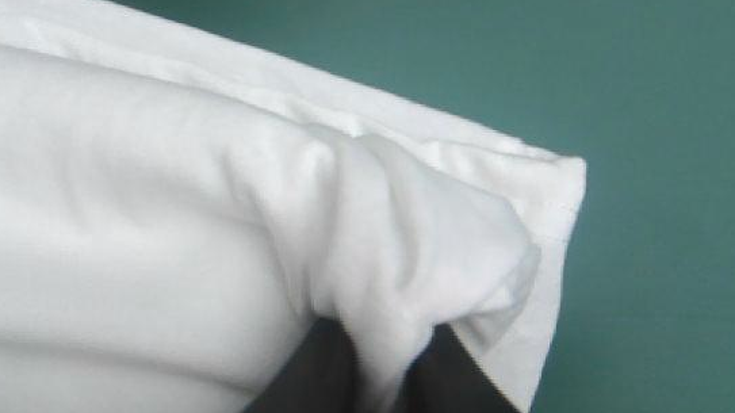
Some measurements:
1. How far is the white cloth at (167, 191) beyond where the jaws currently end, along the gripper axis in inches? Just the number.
0.9
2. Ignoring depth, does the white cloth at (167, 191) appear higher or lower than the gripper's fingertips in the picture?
higher
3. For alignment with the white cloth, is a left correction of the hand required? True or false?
true
